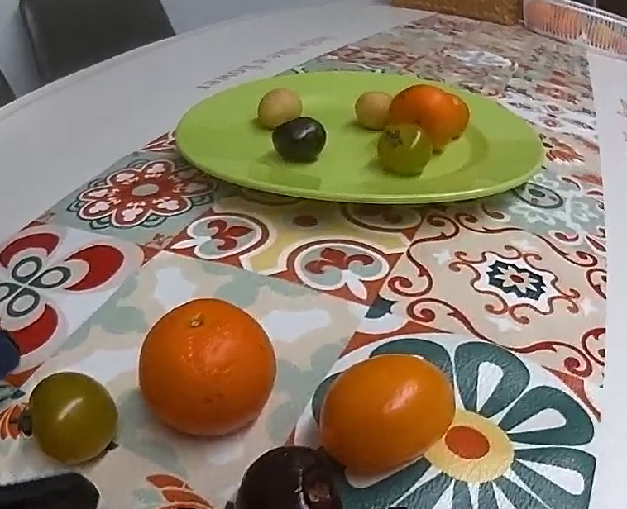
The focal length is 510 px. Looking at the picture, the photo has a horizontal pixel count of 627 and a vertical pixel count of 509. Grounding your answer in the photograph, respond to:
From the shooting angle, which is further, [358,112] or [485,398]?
[358,112]

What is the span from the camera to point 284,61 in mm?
514

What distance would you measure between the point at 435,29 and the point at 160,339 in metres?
0.75

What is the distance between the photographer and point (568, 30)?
2.649ft

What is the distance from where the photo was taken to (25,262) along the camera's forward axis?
8.77 inches

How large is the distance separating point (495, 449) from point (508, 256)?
10.6cm

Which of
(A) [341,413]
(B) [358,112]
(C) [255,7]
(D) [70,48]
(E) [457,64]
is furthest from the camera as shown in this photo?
(C) [255,7]

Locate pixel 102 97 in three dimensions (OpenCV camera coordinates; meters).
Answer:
(-0.199, -0.163, 0.454)

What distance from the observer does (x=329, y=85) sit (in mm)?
375

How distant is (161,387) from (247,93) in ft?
0.89

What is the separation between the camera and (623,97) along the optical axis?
514 mm

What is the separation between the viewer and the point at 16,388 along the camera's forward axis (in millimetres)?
157

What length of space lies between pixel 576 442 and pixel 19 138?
0.45m

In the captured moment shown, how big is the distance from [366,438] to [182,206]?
0.570 ft

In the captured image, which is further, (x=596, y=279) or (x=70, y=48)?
(x=70, y=48)

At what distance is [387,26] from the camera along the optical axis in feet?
2.41

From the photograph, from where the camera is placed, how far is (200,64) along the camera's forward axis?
53.1 centimetres

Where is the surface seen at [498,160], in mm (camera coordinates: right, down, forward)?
(101, -56, 268)

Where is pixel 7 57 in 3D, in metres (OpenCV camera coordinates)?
(-0.625, -0.465, 0.895)

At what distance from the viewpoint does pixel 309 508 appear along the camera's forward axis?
102 mm

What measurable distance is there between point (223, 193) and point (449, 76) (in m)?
0.31

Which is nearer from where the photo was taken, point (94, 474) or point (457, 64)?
point (94, 474)

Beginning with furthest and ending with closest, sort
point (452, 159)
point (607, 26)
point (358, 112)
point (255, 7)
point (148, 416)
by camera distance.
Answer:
point (255, 7) → point (607, 26) → point (358, 112) → point (452, 159) → point (148, 416)
